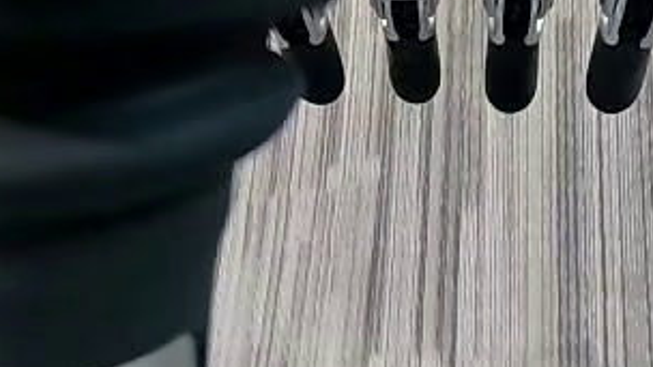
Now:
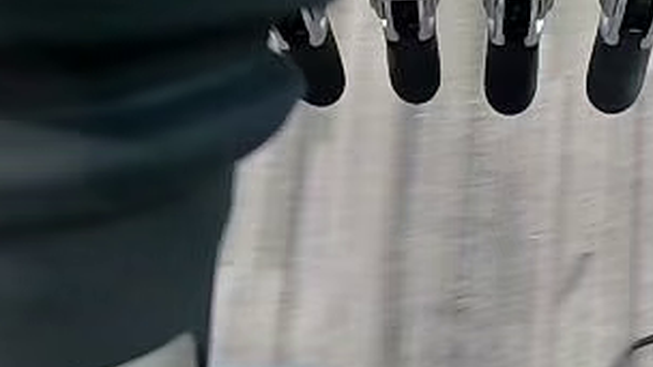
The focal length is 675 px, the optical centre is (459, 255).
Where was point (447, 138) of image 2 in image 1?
[618, 183]
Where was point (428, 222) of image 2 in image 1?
[607, 281]
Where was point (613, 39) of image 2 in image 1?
on the gripper
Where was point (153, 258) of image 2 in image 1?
on the gripper
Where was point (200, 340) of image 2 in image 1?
on the gripper
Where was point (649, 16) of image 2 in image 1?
on the gripper
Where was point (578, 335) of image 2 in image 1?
out of view
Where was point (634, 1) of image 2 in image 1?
on the gripper
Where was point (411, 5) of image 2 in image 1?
on the gripper
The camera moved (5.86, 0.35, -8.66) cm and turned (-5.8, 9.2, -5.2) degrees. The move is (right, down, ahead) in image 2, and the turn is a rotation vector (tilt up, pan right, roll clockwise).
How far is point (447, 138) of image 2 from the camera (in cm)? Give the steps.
Same point in image 1: (618, 183)
Lens distortion: small
Corrected for the turn = (618, 183) rotated by (5.8, -9.2, 5.2) degrees = (517, 125)
Shift in x = 517 - 447 = 70 px
Pixels from centre = 517 - 459 = 58 px
Depth = (focal length * move right - pixels from centre * move ahead) / shift = (675 * 5.86 - 58 * (-8.66)) / 70 = (3955.5 - (-502.28)) / 70 = 4457.78 / 70 = 63.7 cm
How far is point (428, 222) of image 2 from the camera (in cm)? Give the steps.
Same point in image 1: (607, 281)
Lens distortion: small
Corrected for the turn = (607, 281) rotated by (5.8, -9.2, 5.2) degrees = (497, 221)
Shift in x = 497 - 428 = 69 px
Pixels from centre = 497 - 459 = 38 px
Depth = (focal length * move right - pixels from centre * move ahead) / shift = (675 * 5.86 - 38 * (-8.66)) / 69 = (3955.5 - (-329.08)) / 69 = 4284.58 / 69 = 62.1 cm
